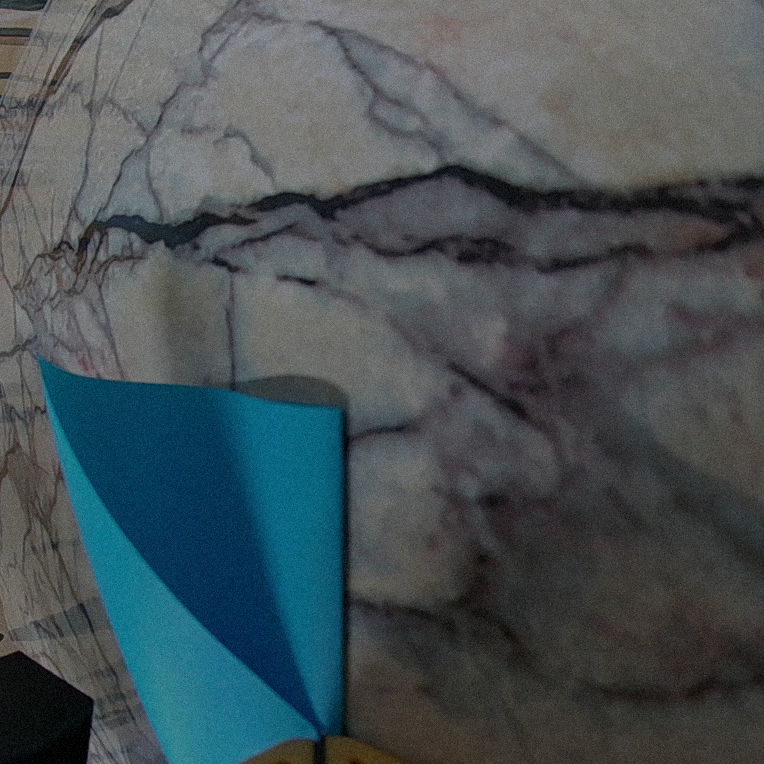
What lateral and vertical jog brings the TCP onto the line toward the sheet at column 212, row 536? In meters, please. 0.021 to the left, 0.025 up
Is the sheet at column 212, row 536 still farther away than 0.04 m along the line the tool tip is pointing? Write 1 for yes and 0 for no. 0
